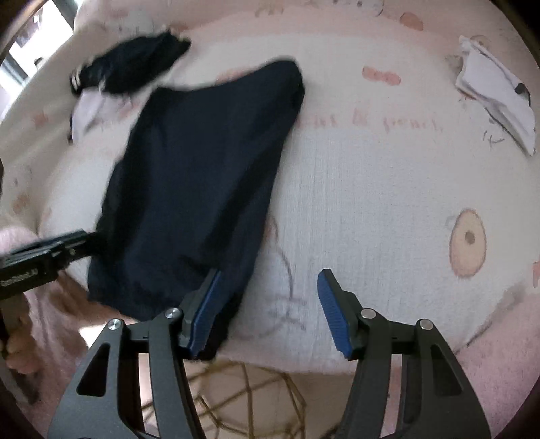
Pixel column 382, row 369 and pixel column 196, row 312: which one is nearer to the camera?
pixel column 382, row 369
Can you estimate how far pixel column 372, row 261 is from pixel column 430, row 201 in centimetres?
10 cm
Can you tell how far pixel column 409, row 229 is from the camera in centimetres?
18 cm
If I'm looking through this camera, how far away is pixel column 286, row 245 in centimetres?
20 cm
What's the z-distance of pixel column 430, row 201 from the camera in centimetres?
18 cm
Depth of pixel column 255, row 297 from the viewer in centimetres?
19 cm
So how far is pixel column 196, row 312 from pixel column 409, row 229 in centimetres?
21 cm
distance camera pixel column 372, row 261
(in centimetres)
19 cm
